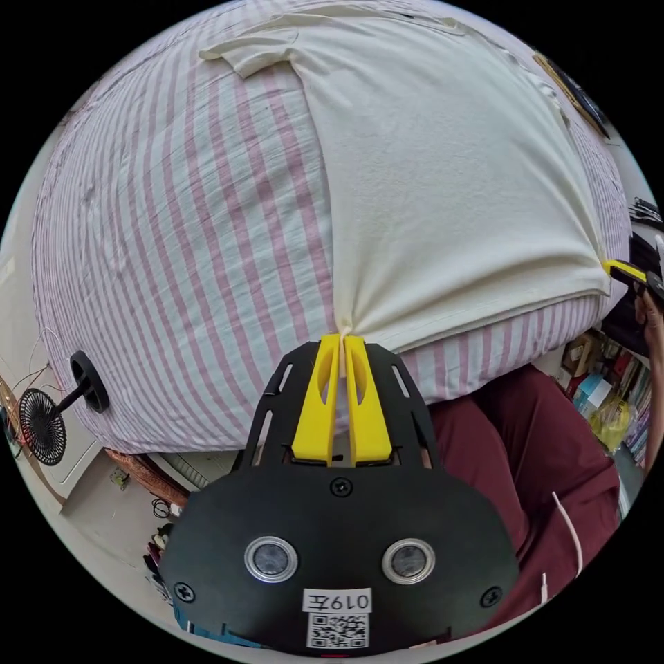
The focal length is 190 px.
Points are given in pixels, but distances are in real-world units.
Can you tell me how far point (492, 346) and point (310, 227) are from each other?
29.5cm

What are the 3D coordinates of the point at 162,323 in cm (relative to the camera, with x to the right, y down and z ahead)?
(-26.2, -1.9, 22.4)

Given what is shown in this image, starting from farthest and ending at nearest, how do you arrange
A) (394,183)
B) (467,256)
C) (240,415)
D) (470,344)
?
(240,415)
(470,344)
(467,256)
(394,183)

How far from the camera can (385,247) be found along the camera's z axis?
7.56 inches

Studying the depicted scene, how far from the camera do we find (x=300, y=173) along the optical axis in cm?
16.5

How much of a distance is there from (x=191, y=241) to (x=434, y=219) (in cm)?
29.0

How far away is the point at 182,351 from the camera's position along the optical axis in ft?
0.783

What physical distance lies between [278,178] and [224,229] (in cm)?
8.5

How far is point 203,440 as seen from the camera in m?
0.314

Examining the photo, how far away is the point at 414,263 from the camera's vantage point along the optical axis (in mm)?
195

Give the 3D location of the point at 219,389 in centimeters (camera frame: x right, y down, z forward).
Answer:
(-17.6, 8.1, 25.7)

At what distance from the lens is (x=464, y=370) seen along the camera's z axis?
25.0cm

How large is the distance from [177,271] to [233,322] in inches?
4.33

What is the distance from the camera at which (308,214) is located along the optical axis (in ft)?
0.607

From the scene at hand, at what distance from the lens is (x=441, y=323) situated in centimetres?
21.2

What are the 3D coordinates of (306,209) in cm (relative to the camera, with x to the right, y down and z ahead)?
(-3.2, -13.6, 18.3)

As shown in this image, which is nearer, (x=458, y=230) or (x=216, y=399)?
(x=458, y=230)

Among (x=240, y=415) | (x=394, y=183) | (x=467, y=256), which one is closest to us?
(x=394, y=183)

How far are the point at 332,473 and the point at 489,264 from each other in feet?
0.885

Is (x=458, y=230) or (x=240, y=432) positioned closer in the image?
(x=458, y=230)

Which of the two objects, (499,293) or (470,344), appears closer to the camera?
(499,293)

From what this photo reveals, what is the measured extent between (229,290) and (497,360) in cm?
39.8

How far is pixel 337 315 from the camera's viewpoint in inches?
8.66
